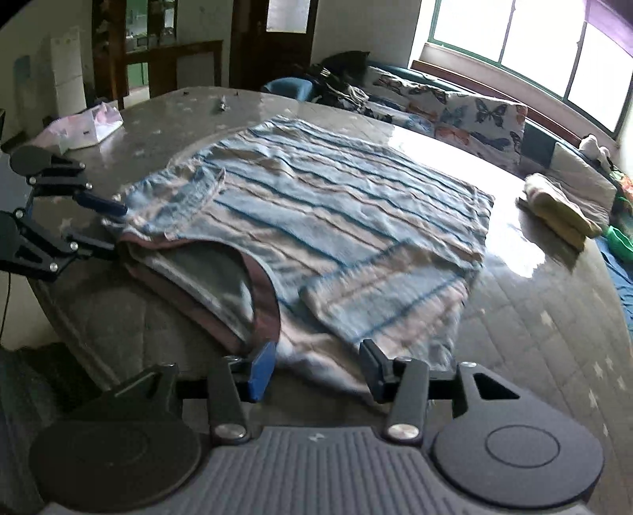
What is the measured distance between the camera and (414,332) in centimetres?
20.6

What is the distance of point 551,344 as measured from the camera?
23.1 centimetres

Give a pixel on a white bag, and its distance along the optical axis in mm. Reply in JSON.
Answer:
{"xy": [85, 129], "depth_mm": 403}

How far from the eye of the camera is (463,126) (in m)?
1.553

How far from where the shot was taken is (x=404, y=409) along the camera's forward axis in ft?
0.212

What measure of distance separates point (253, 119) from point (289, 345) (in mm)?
509

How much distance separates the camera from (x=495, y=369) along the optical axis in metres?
0.208

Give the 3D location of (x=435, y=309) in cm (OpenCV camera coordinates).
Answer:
(9.5, 2.7, 22.2)

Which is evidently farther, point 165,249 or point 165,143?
point 165,143

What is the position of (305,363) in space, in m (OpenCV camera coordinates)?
(-0.006, 0.054, 0.178)

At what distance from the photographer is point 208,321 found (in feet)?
0.647

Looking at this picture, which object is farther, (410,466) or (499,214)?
(499,214)

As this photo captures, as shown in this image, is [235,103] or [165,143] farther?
[235,103]

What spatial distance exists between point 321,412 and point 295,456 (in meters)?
0.136

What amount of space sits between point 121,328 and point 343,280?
18.2cm

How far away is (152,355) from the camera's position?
17.8 cm

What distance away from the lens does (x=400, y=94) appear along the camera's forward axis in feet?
5.351

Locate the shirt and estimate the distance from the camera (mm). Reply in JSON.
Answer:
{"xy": [317, 222], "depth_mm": 291}

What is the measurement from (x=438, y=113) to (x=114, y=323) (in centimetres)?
200.3
